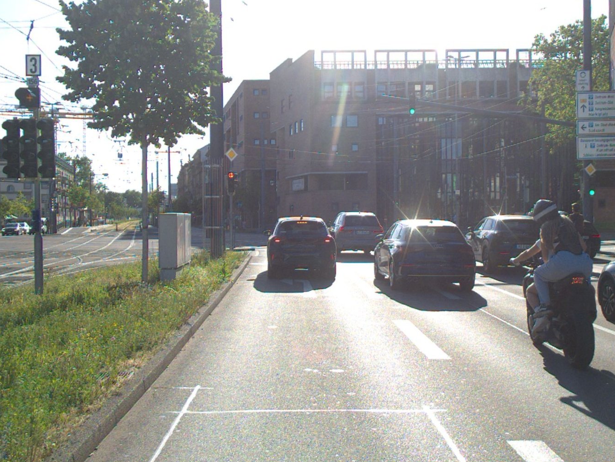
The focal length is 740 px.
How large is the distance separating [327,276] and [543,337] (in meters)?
10.7

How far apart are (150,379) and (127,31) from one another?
7.38m

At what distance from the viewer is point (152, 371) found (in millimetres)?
6822

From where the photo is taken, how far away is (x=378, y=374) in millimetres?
7213

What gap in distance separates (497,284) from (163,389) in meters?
11.4

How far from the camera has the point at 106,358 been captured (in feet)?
23.2

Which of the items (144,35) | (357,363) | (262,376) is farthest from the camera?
(144,35)

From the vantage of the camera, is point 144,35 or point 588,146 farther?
point 588,146

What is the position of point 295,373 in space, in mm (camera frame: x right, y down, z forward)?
(-121, 1323, 7269)

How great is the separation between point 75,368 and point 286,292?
8338 millimetres

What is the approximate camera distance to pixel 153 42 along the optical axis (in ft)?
41.8

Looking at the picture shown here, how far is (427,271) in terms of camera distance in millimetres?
14837

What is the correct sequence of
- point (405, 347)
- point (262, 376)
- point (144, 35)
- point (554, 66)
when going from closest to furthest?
point (262, 376)
point (405, 347)
point (144, 35)
point (554, 66)

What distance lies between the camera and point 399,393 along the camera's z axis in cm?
652

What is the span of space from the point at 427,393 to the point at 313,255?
11422 millimetres

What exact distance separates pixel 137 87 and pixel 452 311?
6.46 metres

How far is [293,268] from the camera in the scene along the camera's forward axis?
18.5 m

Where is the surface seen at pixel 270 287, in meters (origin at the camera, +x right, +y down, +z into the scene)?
(-0.78, 1.14, 15.73)

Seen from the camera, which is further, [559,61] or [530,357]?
[559,61]

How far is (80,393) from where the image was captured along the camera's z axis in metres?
5.86

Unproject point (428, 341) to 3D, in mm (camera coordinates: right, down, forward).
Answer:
(1485, 1296, 9108)

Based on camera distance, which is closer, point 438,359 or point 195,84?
point 438,359

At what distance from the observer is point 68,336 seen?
28.4 feet
